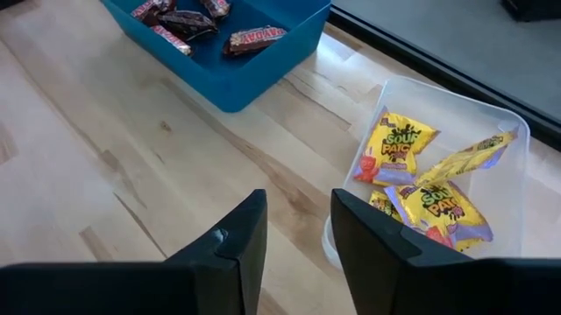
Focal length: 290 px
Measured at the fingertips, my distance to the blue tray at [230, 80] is 7.9 in.
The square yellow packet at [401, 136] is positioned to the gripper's right.
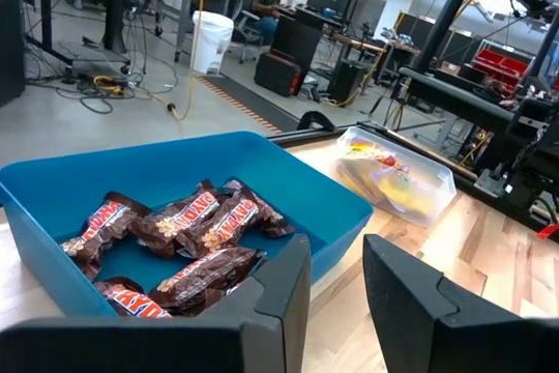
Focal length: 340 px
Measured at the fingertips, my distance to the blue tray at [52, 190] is 9.7 in.
